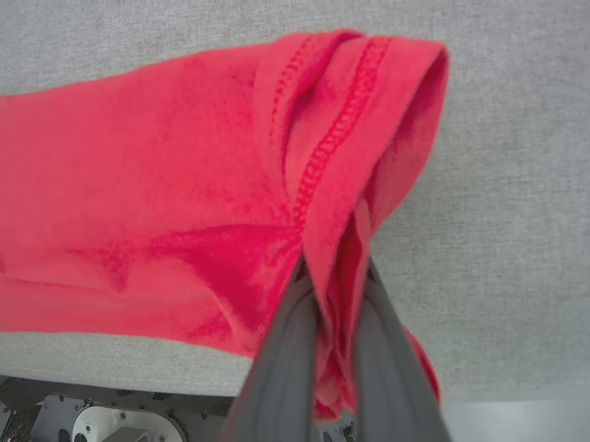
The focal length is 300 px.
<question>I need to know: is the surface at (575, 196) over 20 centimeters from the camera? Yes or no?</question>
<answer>no</answer>
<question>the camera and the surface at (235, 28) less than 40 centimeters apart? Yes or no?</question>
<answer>yes</answer>
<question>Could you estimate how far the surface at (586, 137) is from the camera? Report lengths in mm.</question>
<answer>122 millimeters</answer>
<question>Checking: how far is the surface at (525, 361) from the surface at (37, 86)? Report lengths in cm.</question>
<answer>30.0 centimeters</answer>
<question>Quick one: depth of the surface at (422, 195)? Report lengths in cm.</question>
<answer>13.8 centimeters</answer>
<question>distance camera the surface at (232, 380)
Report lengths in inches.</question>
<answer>6.8 inches</answer>
